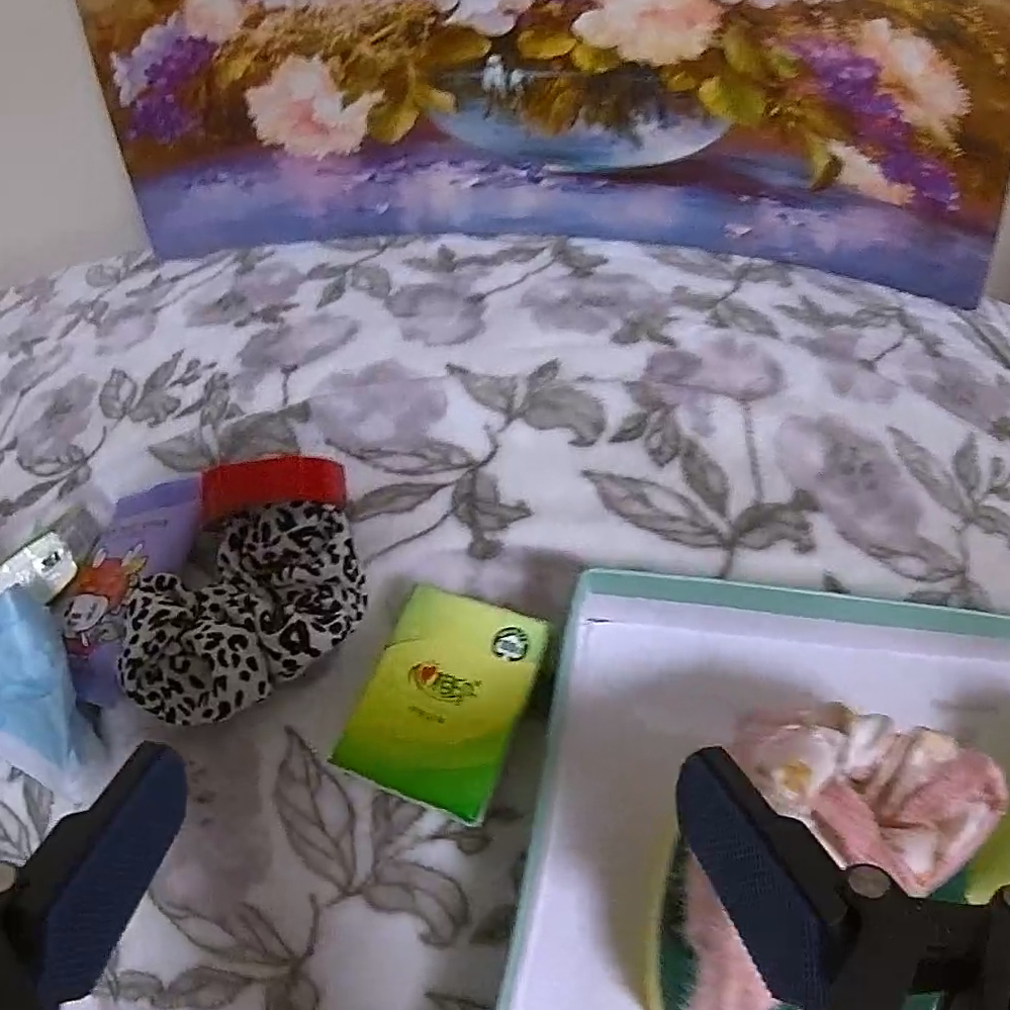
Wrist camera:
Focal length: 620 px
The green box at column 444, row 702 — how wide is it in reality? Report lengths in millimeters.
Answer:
46 mm
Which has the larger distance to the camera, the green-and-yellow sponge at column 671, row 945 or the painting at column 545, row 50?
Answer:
the painting
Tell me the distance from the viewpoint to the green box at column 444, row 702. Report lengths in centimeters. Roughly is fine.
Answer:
18 cm
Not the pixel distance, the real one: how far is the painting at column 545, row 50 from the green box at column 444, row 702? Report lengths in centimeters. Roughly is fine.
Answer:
33 cm
